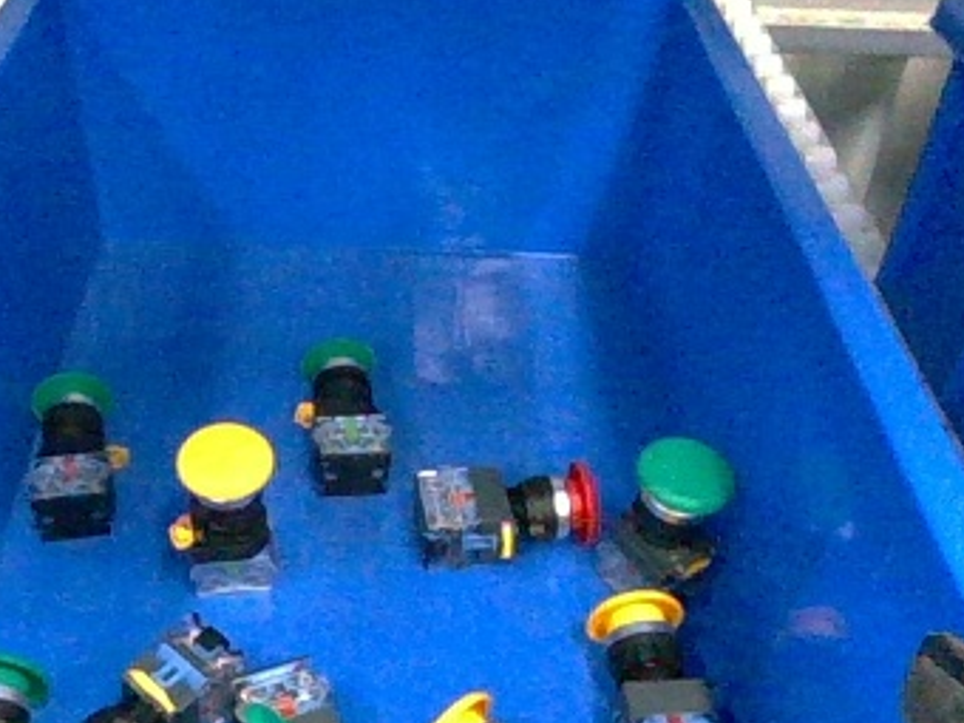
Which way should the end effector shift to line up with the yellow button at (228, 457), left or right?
Left.
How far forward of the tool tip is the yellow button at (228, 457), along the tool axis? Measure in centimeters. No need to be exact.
33 centimeters.
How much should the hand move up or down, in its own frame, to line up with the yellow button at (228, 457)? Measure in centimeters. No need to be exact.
Down by 19 centimeters.
